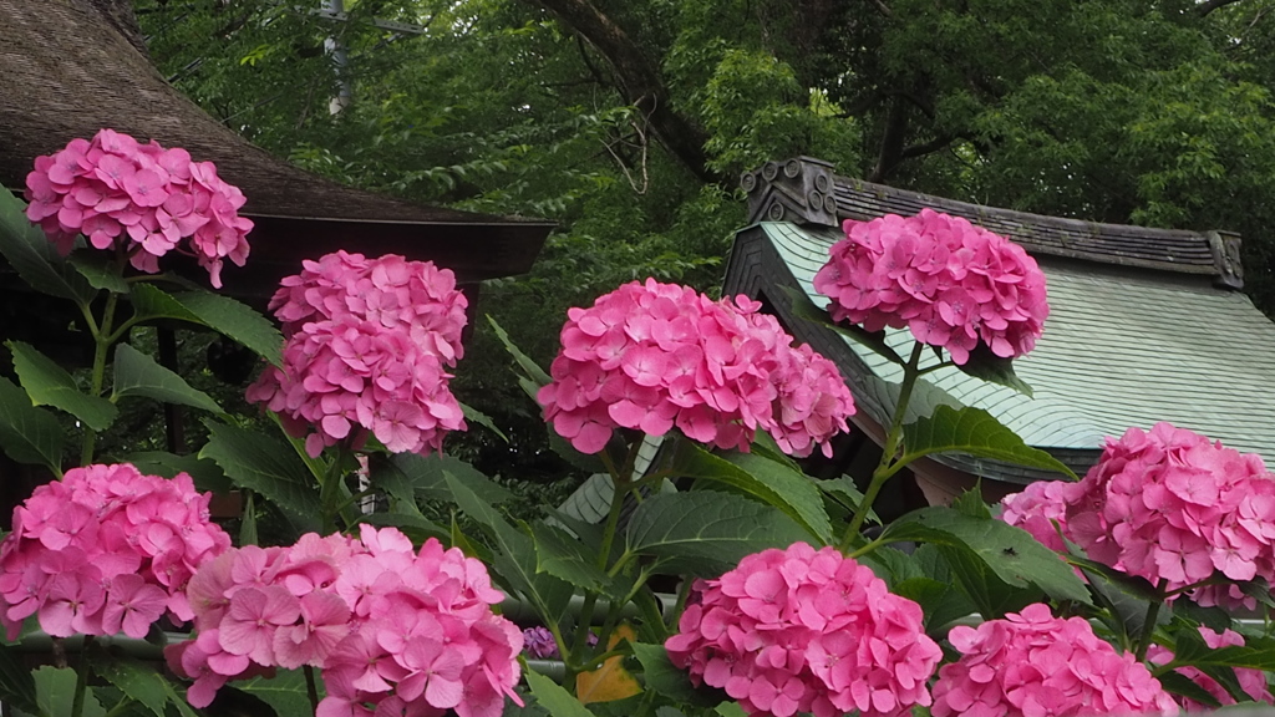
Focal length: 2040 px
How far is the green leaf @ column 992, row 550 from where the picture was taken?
It's roughly 1.61 metres from the lens.
